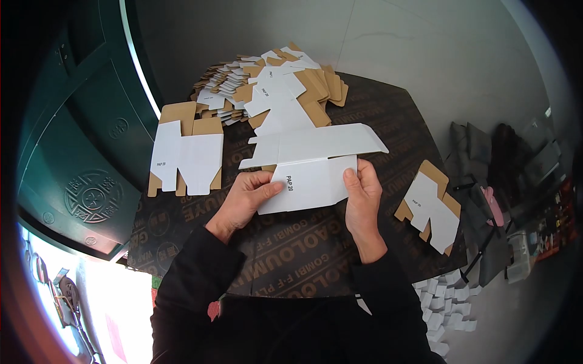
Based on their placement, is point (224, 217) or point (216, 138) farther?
point (216, 138)

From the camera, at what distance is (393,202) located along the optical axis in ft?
1.40

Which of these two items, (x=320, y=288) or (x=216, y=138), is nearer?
(x=320, y=288)

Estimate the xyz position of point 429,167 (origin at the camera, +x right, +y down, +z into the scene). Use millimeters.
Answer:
(407, -56, 492)

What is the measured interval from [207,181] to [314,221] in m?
0.25

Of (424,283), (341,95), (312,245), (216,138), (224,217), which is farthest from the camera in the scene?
(424,283)

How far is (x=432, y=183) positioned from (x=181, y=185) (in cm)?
66.3

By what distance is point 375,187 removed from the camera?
0.28 meters

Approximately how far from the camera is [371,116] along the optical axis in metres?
0.57

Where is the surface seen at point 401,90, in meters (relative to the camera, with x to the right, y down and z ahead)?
(0.465, -0.439, 0.700)

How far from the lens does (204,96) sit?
0.45 m

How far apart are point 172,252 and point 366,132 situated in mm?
457

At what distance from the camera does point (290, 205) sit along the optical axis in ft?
1.06

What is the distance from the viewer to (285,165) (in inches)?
11.44

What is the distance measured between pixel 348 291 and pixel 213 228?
0.28 m

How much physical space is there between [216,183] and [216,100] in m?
0.25

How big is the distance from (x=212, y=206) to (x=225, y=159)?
0.393ft

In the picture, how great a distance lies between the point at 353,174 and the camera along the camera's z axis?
0.30 m

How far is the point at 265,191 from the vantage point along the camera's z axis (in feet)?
0.91

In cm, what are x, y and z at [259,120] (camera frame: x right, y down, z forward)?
(-9.9, -14.9, 41.5)

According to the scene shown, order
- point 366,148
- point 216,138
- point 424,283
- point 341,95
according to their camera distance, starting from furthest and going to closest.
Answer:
point 424,283
point 341,95
point 216,138
point 366,148

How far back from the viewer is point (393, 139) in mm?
535

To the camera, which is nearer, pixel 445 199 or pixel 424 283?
pixel 445 199
